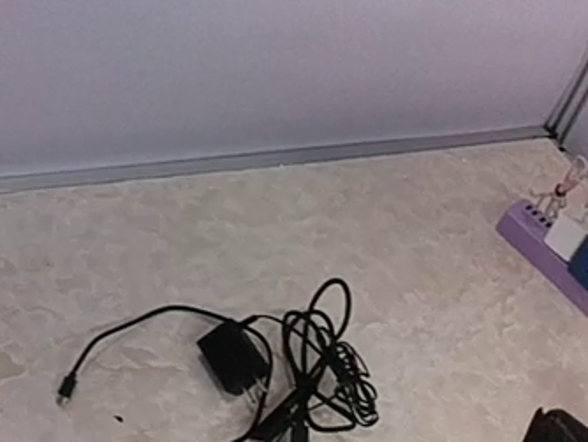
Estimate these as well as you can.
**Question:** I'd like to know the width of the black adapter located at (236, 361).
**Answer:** To grasp the black adapter located at (236, 361), the gripper must open about 5.5 cm.

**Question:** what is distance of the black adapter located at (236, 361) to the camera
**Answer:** The depth of the black adapter located at (236, 361) is 45.0 cm.

